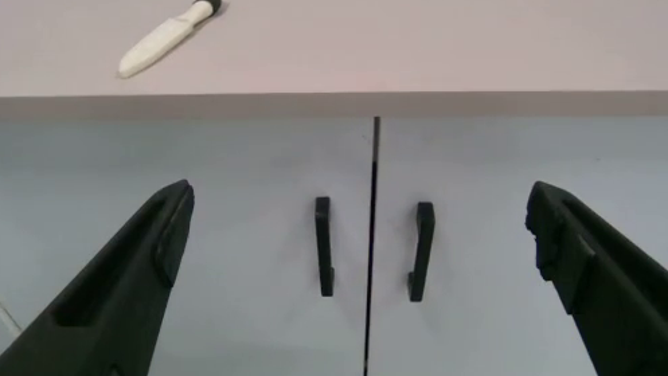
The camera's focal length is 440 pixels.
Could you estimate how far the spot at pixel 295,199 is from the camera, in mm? 367
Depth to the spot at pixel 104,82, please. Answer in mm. 312
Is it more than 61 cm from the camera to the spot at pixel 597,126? nope
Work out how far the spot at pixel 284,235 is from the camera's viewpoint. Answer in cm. 38.9
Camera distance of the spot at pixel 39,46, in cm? 35.6
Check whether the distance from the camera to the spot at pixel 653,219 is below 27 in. yep
